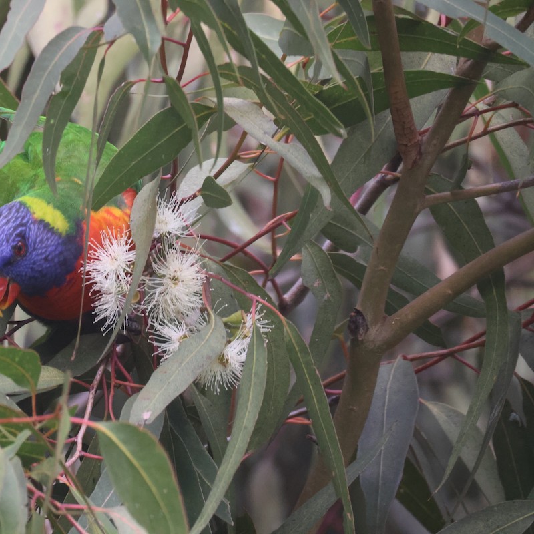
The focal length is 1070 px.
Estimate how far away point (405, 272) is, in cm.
68.3
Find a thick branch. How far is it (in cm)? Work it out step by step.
Location: (411, 197)
Opposite edges: (363, 310), (471, 61)
Apparent size = sqrt((471 - 363)^2 + (310 - 61)^2) = 271 px
Physical size ≈ 15.1 cm
Depth = focal length * physical size / apparent size = 1070 * 15.1 / 271 = 59.6 cm
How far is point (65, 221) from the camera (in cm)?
77.5
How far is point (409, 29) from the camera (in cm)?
58.1
